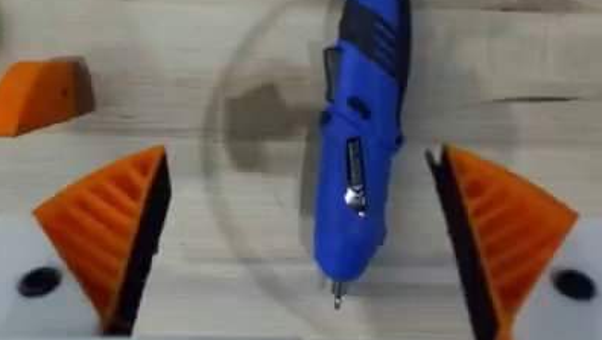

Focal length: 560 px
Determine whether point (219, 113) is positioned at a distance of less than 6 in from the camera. No.
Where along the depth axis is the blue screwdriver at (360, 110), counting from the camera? Approximately 13.4 in.
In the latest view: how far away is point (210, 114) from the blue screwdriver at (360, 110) Somewhere around 4.2 in.
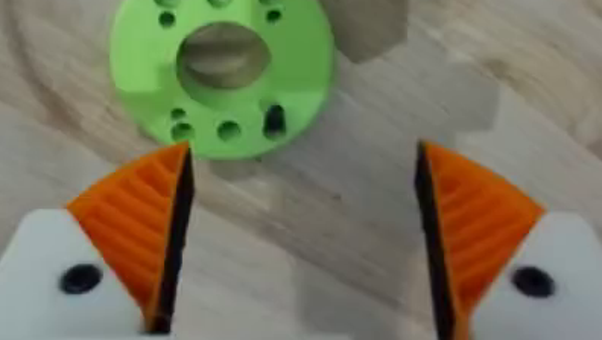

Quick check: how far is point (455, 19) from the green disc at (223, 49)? My estimate is 3.9 in.
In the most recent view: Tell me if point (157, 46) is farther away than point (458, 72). No.
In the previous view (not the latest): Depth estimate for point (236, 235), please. 15.7 in.
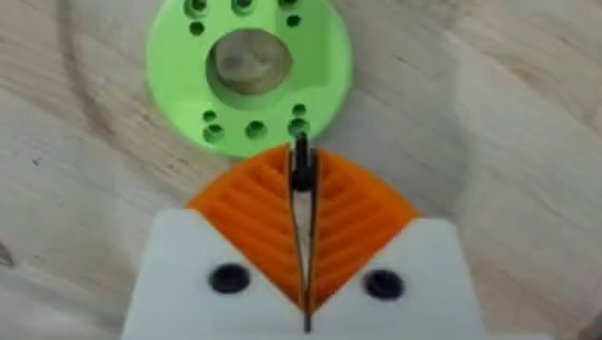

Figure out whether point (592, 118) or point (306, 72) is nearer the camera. The nearer one is point (306, 72).
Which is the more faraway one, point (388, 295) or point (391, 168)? It would be point (391, 168).
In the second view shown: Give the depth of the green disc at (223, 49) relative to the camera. Around 9.1 in.
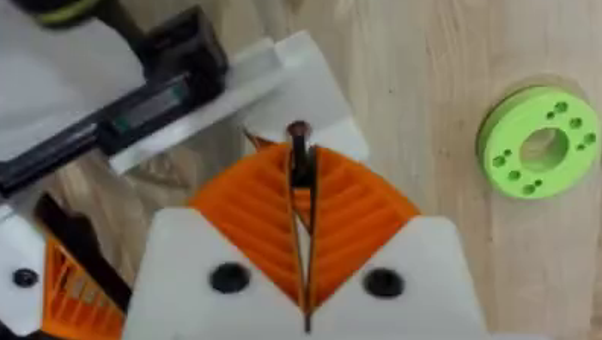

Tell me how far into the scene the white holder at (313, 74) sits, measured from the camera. Around 8.1 in.
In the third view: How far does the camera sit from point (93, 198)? Somewhere near 11.3 in.
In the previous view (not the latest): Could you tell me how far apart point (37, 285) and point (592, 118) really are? Somewhere around 12.1 in.
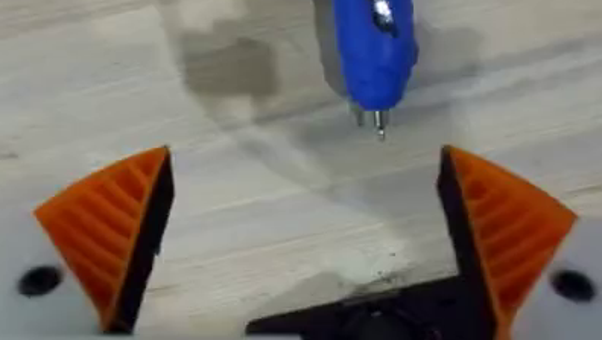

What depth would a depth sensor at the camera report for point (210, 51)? Around 13.8 in.
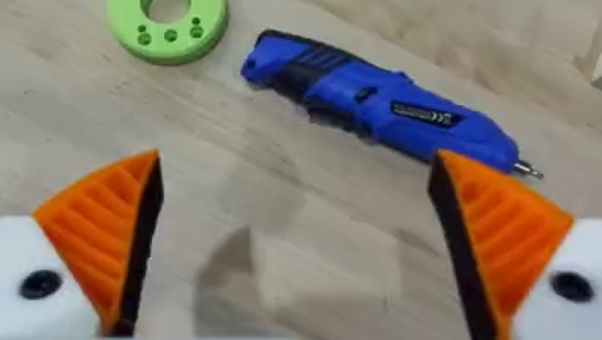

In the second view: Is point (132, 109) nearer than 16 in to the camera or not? Yes.
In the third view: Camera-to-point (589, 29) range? It's roughly 10.0 in from the lens.
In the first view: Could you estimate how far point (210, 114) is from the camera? 14.9 in or so.
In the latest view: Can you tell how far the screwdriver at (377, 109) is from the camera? Depth: 15.1 in.
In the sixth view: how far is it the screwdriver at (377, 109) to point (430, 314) roughly 5.9 in
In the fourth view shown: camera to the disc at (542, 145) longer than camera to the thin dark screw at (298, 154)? Yes.
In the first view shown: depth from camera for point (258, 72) The depth is 14.7 in.
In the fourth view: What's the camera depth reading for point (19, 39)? I'd say 4.6 in.
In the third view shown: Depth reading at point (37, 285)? Maybe 12.4 in.
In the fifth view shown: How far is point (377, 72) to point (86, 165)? That's roughly 8.0 in.
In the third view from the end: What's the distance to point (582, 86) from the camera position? That's 16.4 in.
